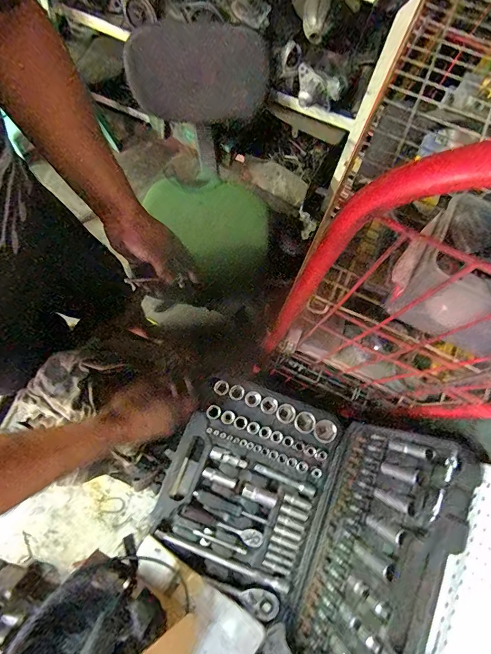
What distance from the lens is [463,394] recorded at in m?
0.515

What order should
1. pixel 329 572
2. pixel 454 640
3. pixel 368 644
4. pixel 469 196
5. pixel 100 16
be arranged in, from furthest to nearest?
pixel 100 16, pixel 329 572, pixel 368 644, pixel 454 640, pixel 469 196

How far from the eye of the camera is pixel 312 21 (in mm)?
946

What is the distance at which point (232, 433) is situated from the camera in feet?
2.306

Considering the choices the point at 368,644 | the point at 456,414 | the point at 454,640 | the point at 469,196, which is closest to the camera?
the point at 469,196

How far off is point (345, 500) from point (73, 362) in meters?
0.535

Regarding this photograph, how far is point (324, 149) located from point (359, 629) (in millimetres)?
1170

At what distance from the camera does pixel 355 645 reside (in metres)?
0.500

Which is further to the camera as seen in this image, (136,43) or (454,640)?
(136,43)

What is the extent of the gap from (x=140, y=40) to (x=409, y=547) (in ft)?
4.405

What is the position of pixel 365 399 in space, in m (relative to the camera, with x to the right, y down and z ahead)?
(0.299, 0.180, 0.918)

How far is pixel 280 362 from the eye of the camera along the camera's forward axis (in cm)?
103.9

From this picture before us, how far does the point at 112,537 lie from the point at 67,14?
1340 millimetres

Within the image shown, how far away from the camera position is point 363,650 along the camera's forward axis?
18.85 inches

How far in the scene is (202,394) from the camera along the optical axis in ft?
2.349

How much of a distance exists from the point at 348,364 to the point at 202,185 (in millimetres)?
805

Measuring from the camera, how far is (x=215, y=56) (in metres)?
1.028

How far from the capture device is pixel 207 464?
0.696 meters

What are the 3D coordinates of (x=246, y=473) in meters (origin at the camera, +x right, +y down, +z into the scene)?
(0.001, 0.275, 0.692)

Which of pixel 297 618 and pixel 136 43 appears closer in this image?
pixel 297 618

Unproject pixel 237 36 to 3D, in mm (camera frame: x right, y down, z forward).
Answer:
(-21, -773, 983)

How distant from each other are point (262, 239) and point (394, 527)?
0.897 meters

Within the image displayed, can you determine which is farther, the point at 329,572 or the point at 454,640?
the point at 329,572
